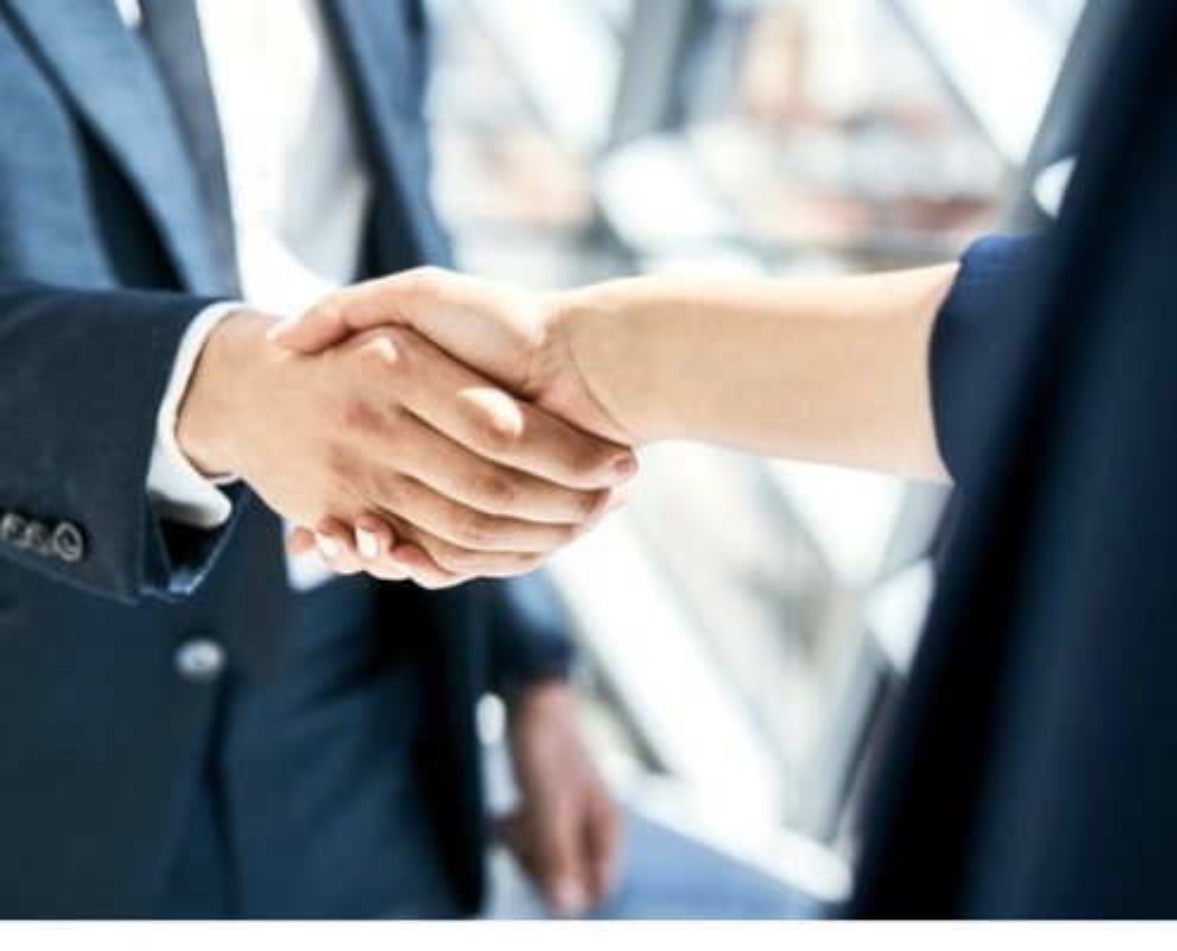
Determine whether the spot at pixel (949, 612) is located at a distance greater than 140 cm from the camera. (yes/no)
no

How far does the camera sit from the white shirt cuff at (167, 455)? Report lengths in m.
1.094 m

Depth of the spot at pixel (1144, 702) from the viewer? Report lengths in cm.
65.4 cm

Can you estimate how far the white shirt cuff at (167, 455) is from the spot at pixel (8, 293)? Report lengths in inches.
4.0 in

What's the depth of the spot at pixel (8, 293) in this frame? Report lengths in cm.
110.1 cm

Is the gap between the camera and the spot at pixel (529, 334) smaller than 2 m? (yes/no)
yes

